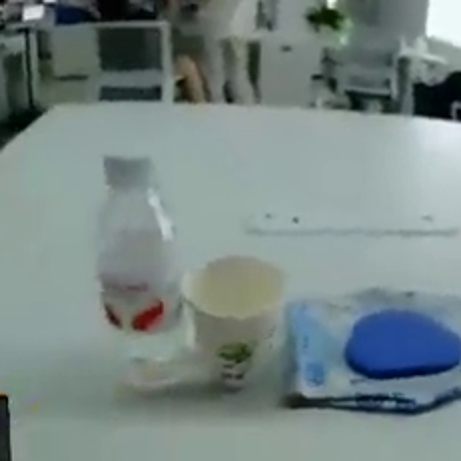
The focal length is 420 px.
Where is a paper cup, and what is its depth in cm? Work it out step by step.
Pixel: (234, 294)
Endpoints: (228, 258), (251, 370)
Size in pixels = sqrt((251 - 228)^2 + (370 - 258)^2) = 114 px
Physical size ≈ 8.2 cm
Distance from the camera = focal length * physical size / size in pixels = 420 * 8.2 / 114 = 30.2 cm
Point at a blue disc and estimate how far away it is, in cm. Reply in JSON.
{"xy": [394, 344], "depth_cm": 33.0}
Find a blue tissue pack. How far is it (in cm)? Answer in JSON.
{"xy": [324, 380], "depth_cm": 30.2}
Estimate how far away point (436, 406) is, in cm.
28.4
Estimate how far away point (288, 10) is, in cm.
510.6
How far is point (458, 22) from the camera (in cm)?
340.8
